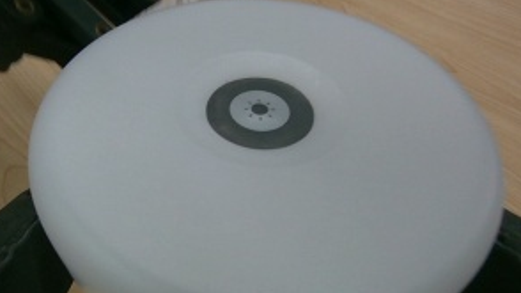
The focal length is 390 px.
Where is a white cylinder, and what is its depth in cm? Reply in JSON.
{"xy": [270, 228], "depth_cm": 5.4}
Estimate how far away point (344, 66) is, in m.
0.076
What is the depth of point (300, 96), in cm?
7.1
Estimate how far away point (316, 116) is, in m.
0.068
